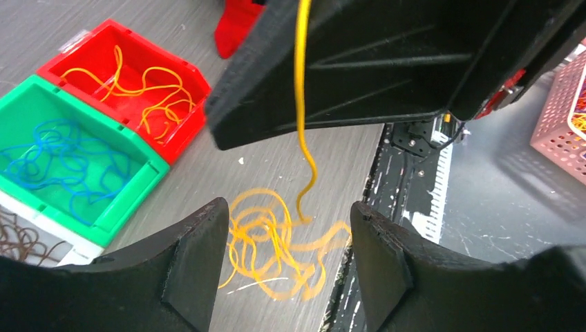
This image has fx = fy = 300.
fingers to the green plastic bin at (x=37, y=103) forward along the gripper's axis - 209 millimeters.
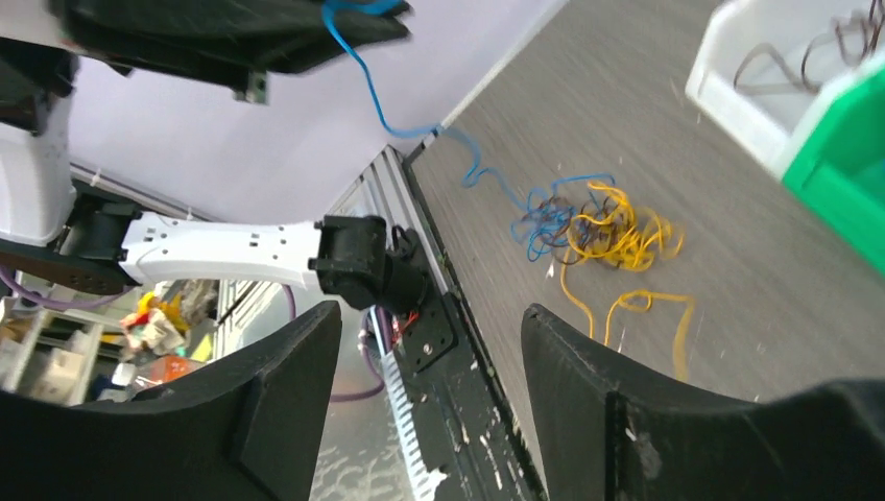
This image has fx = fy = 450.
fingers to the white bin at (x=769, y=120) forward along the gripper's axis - 189 millimeters.
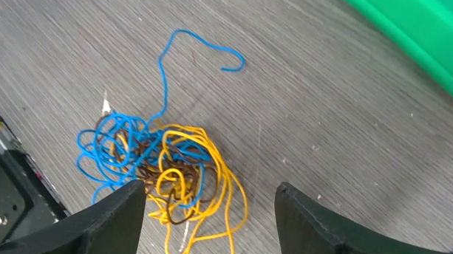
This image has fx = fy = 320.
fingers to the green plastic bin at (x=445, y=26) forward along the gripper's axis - 67 millimeters.
